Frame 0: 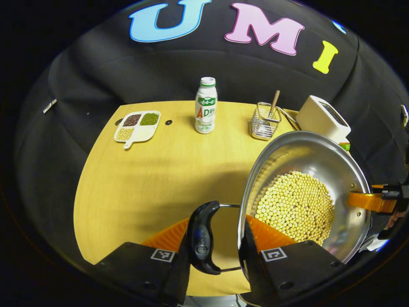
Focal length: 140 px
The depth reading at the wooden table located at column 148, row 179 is 13 in.
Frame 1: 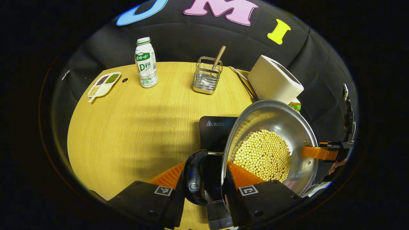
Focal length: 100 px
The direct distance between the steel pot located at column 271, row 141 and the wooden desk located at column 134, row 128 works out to 13 in.
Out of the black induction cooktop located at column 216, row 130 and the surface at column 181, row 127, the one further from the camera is the surface at column 181, row 127.
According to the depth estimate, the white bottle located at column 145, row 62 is 8 in from the camera.
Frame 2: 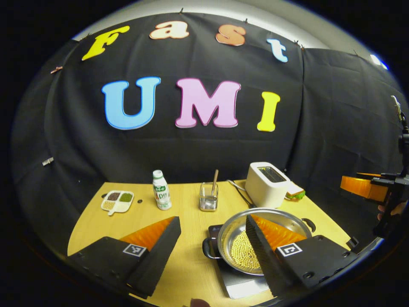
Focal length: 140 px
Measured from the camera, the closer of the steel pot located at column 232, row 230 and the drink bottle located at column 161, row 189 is the steel pot.
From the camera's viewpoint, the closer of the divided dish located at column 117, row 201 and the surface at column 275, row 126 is the divided dish located at column 117, row 201.
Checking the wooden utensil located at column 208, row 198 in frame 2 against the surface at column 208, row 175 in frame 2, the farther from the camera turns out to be the surface at column 208, row 175 in frame 2.
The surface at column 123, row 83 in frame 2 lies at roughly 21 in from the camera.
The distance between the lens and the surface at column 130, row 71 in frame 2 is 21 in.
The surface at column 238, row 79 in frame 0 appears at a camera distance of 21 in.
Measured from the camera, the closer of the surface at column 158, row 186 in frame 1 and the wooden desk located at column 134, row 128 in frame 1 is the surface at column 158, row 186 in frame 1.
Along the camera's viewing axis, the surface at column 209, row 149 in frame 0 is 16 in out.
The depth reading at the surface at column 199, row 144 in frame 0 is 16 in.
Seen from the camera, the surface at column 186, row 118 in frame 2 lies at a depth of 28 in.
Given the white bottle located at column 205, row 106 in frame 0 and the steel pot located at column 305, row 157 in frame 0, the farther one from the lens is the white bottle.
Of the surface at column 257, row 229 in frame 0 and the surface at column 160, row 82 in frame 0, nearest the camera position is the surface at column 257, row 229 in frame 0.
